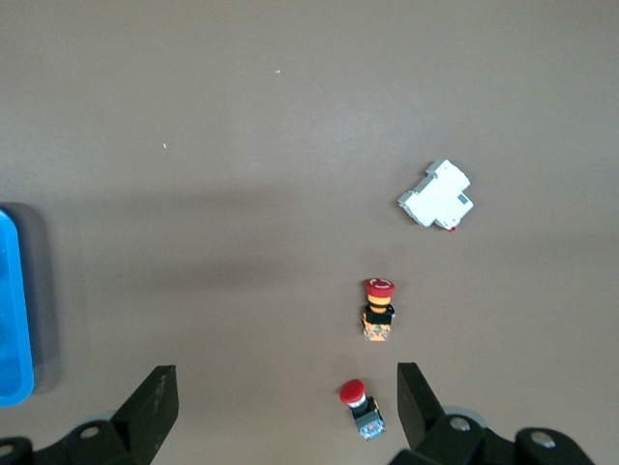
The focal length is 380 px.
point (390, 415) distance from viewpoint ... 550 millimetres
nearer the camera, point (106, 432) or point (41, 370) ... point (106, 432)
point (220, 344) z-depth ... 515 millimetres
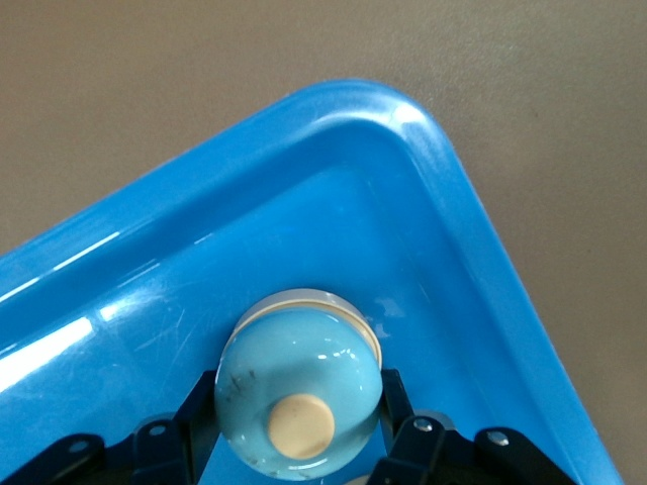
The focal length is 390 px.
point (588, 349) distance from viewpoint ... 167 millimetres
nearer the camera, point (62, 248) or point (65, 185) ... point (62, 248)
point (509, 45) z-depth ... 154 millimetres
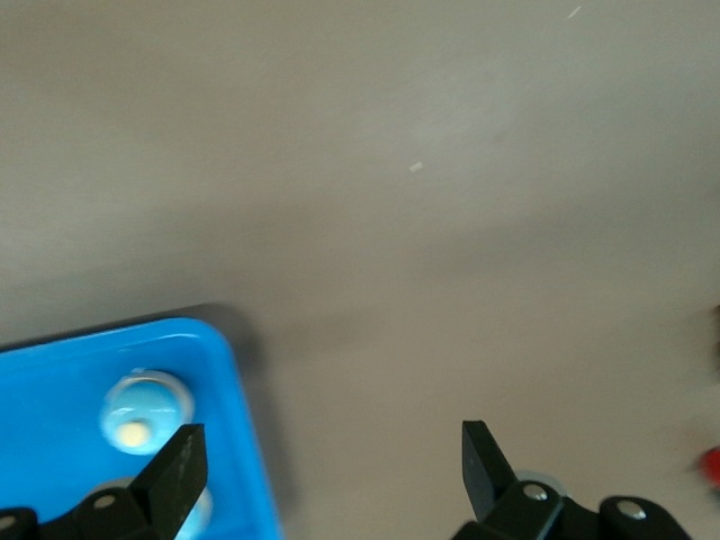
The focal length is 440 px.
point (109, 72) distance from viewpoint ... 311 millimetres
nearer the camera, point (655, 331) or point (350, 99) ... point (350, 99)
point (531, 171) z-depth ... 354 millimetres
